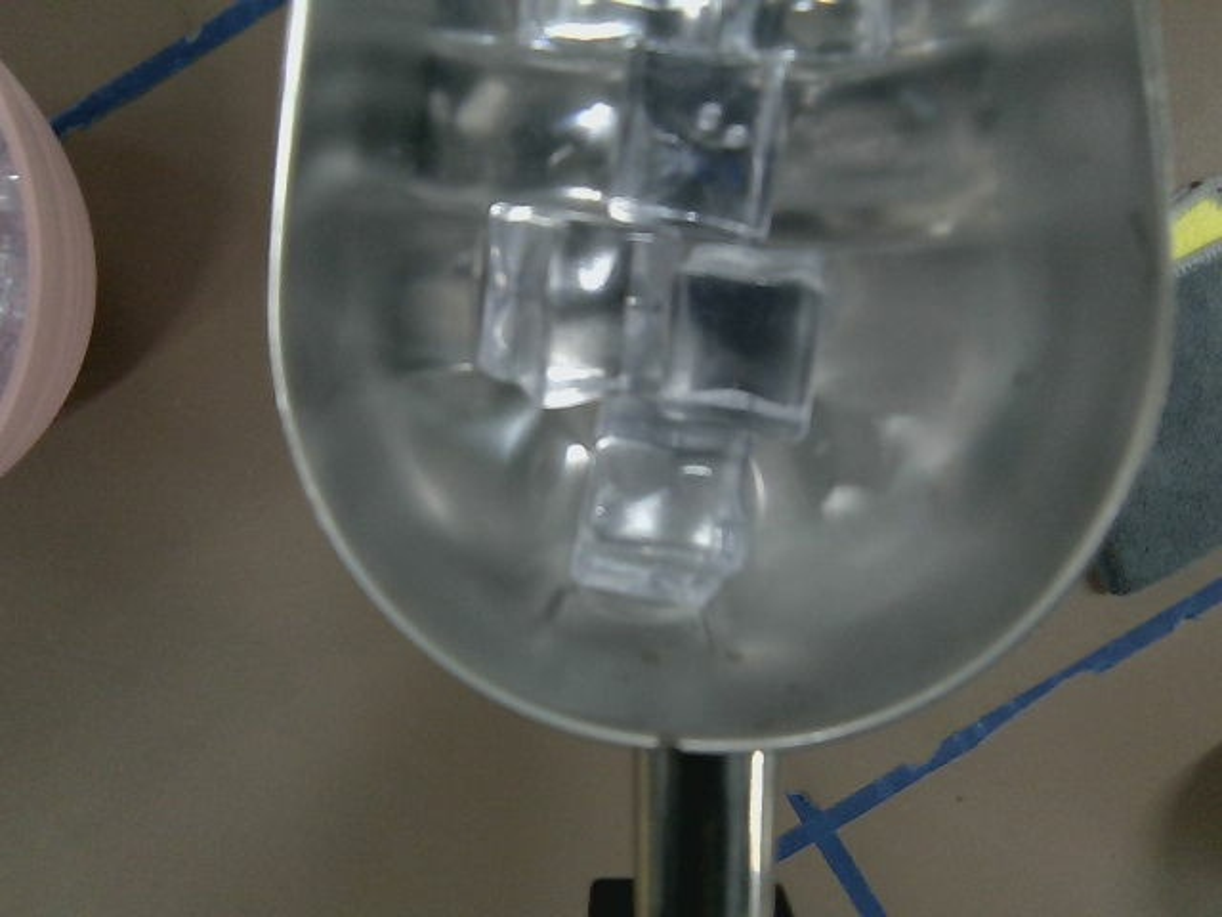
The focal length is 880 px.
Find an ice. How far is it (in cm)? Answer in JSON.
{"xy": [663, 524], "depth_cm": 9.3}
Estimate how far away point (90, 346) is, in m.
0.34
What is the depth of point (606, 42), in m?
0.10
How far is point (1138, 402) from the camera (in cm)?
10.4
